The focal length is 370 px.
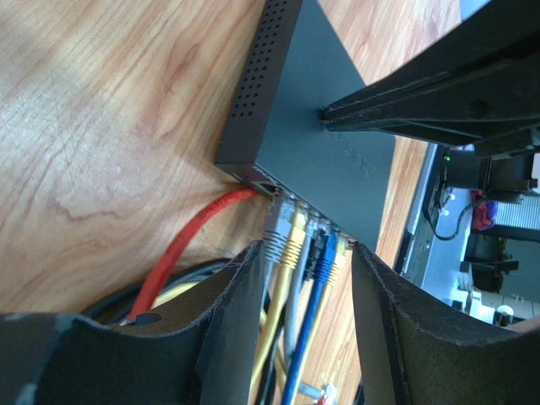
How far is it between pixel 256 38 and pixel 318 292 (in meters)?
0.151

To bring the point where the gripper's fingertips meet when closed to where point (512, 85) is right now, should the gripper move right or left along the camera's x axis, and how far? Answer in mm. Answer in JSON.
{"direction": "right", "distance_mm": 73}

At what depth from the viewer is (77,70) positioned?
0.418 ft

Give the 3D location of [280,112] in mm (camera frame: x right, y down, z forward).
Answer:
(5, -42, 169)

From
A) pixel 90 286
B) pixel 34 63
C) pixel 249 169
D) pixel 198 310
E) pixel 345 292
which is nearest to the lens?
pixel 198 310

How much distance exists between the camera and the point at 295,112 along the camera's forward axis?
0.178m

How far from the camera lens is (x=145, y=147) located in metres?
0.151

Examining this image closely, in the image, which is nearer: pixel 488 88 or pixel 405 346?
pixel 405 346

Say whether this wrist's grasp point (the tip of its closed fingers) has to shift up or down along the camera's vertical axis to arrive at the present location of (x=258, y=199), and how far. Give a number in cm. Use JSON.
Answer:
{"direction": "up", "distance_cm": 2.2}

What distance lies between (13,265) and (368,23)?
0.297 meters

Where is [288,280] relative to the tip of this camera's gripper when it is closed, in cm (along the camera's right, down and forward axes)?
(-0.5, 2.2, 5.2)

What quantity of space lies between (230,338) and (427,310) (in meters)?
0.044

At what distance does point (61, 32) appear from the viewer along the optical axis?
122 mm

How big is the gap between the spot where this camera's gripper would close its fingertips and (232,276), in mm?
51

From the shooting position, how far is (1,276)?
4.63 inches

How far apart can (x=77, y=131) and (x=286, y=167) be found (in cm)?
8.7

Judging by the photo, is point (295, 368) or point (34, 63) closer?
point (34, 63)

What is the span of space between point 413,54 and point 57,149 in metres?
0.398

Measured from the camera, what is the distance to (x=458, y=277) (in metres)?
0.910

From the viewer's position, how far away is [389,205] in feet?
1.328

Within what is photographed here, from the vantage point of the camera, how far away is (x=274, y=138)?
167 millimetres

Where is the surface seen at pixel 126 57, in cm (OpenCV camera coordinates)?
(-5.2, -5.3, 14.0)

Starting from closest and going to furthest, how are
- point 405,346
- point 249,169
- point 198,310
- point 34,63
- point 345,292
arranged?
1. point 405,346
2. point 198,310
3. point 34,63
4. point 249,169
5. point 345,292

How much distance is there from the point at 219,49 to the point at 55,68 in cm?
7.5

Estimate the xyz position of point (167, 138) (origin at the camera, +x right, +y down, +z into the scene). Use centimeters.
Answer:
(-4.2, -2.7, 15.8)

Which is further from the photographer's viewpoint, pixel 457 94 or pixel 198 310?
pixel 457 94

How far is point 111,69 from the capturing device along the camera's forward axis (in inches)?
5.36
